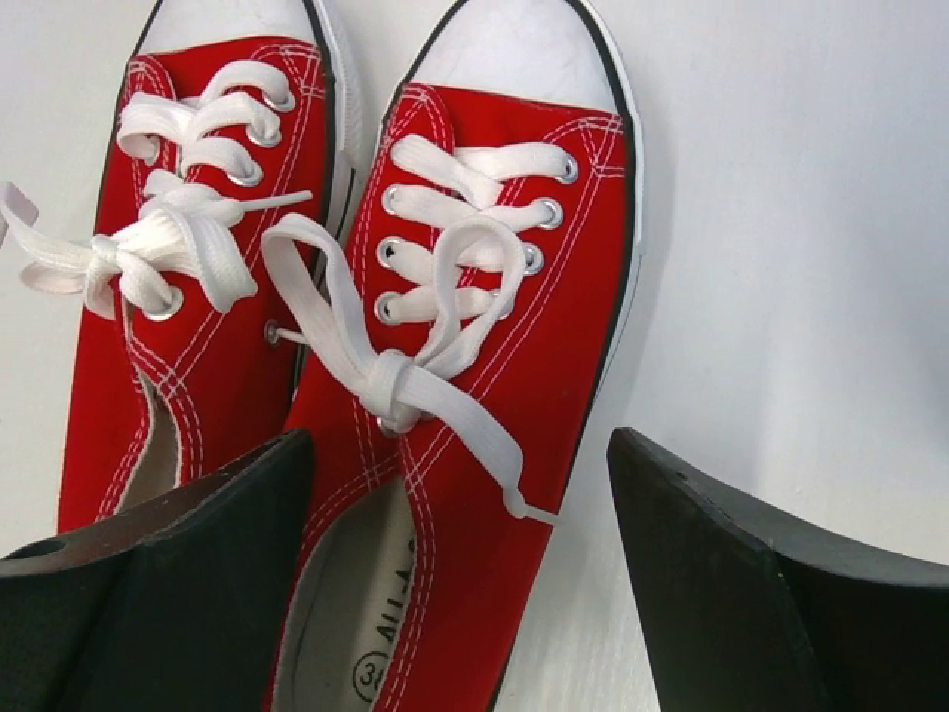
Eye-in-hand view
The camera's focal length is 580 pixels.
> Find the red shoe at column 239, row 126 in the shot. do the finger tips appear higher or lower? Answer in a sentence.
The finger tips are lower in the shot.
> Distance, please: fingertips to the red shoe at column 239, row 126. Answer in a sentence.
Distance from the claw tips to the red shoe at column 239, row 126 is estimated at 11.0 cm.
